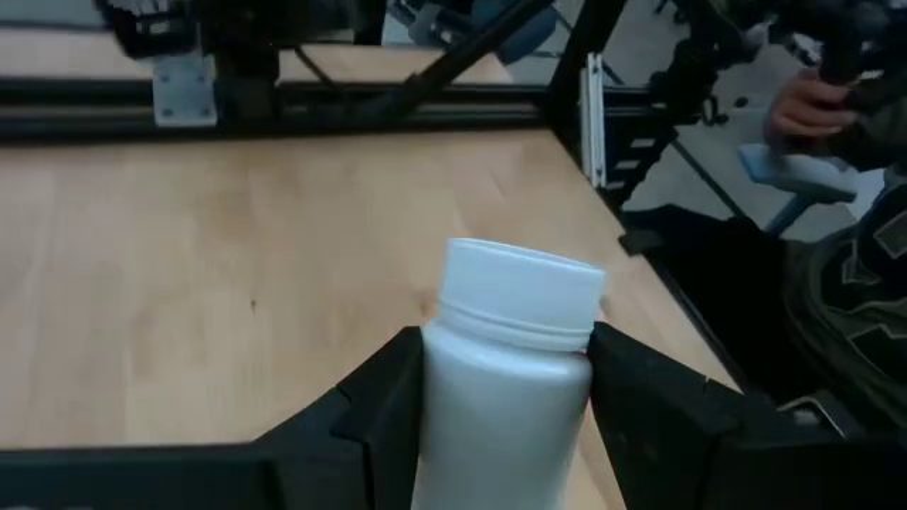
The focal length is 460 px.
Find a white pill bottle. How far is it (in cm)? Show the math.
Pixel: (508, 370)
Edges: (424, 371), (586, 394)
Apparent span = √((586 − 424)² + (394 − 371)²) = 164 px
Actual span ≈ 3.3 cm
Distance = focal length × actual span ÷ apparent span = 460 × 3.3 ÷ 164 = 9.3 cm
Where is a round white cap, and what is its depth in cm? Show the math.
Pixel: (520, 295)
Edges: (443, 281), (597, 312)
Apparent span = √((597 − 443)² + (312 − 281)²) = 157 px
Actual span ≈ 3.1 cm
Distance = focal length × actual span ÷ apparent span = 460 × 3.1 ÷ 157 = 9.1 cm
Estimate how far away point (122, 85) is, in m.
0.422
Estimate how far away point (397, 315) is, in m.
0.367
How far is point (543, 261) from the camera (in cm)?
8.6
